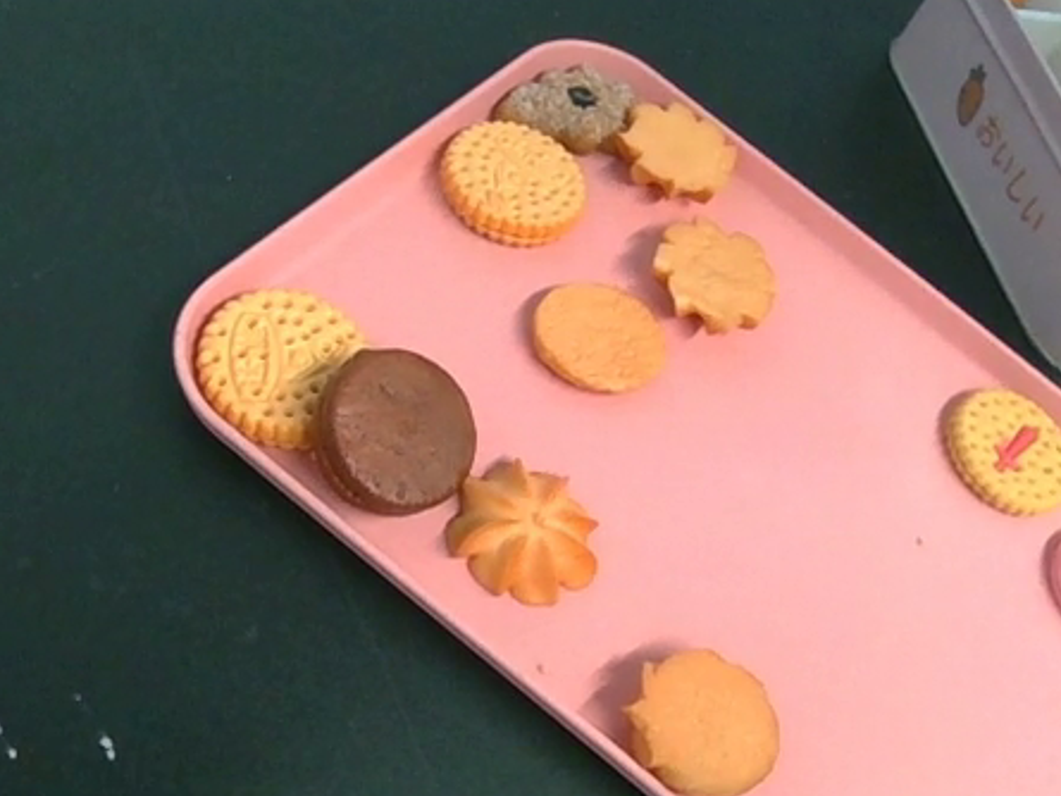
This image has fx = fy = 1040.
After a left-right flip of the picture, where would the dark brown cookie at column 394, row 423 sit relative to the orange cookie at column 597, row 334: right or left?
right

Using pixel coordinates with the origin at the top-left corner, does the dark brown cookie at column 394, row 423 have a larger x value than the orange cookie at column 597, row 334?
no

